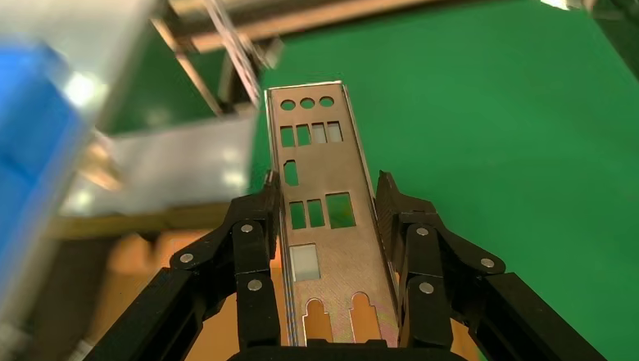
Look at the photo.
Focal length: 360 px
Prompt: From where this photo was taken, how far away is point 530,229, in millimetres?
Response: 445 mm

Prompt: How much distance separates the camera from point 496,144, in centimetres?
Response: 52.1 cm

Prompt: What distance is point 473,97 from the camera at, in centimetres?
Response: 57.7 cm

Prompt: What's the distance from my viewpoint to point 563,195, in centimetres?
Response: 45.9 cm

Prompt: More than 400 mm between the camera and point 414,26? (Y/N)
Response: Y

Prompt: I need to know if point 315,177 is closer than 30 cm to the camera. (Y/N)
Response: Y

